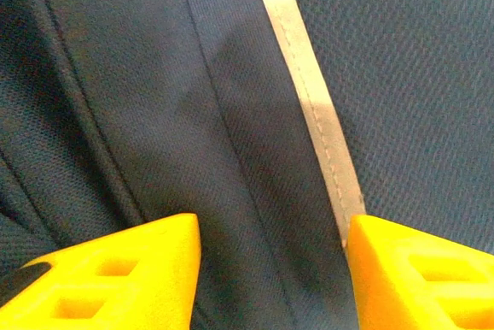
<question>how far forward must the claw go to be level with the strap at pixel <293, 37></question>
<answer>~2.9 centimetres</answer>
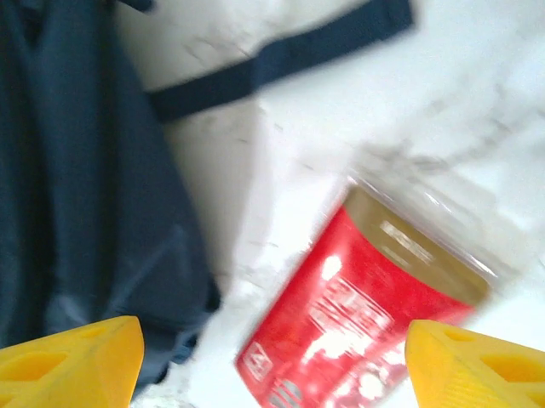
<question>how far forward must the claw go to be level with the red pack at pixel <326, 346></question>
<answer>~7.0 centimetres</answer>
